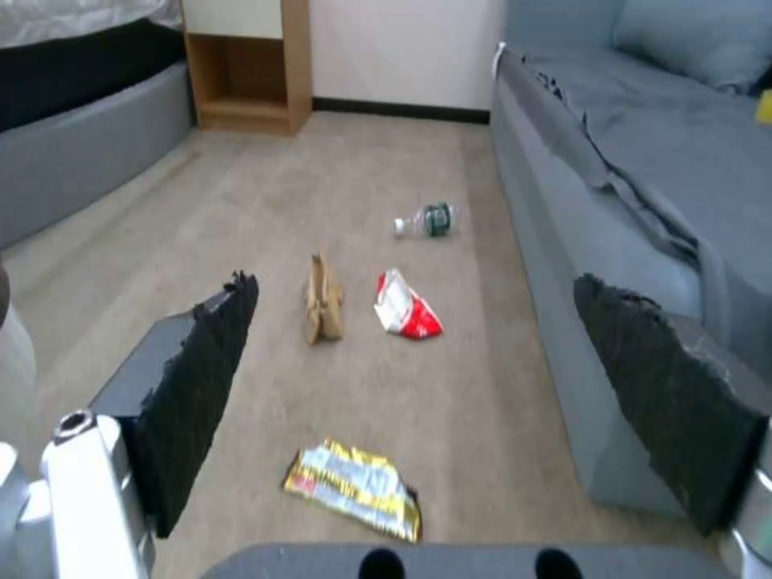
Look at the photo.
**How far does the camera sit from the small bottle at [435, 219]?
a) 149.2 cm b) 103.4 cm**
b) 103.4 cm

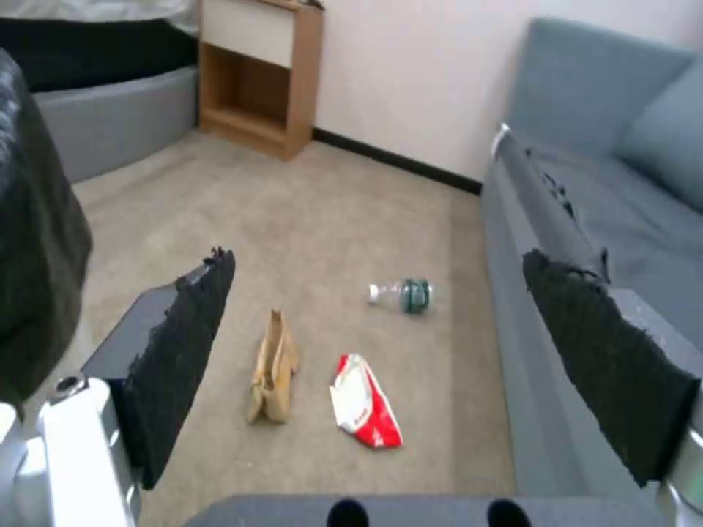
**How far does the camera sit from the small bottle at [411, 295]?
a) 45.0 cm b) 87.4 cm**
b) 87.4 cm

